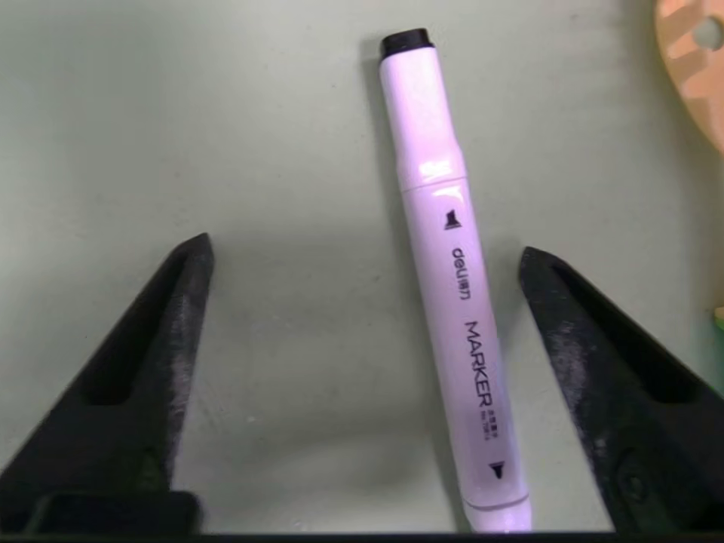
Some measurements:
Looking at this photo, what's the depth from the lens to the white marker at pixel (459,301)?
I'd say 4.5 in.

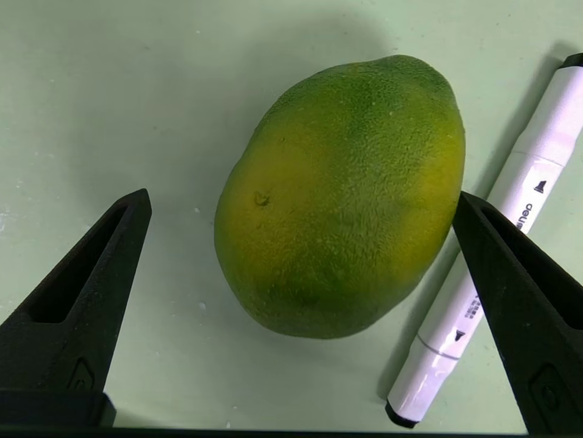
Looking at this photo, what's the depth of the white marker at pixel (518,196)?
I'd say 5.6 in.

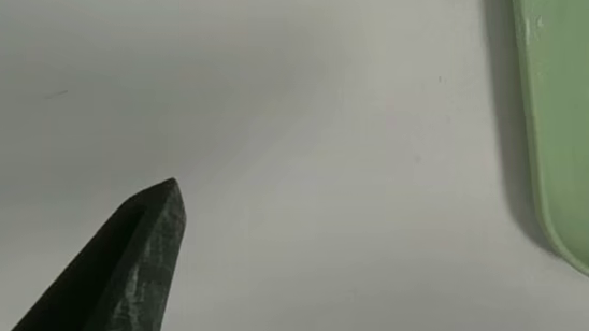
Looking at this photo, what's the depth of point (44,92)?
I'd say 8.8 in.

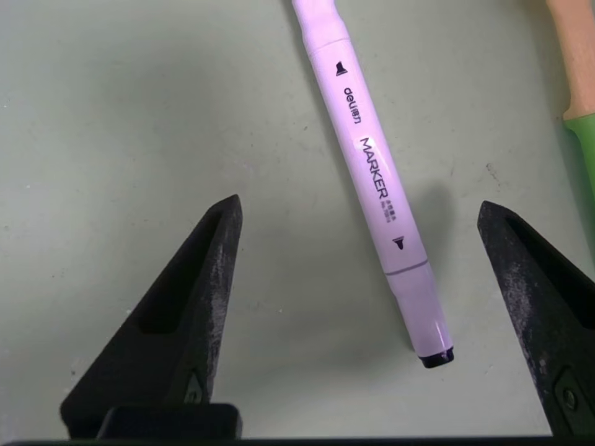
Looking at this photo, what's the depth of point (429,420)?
I'd say 5.9 in.

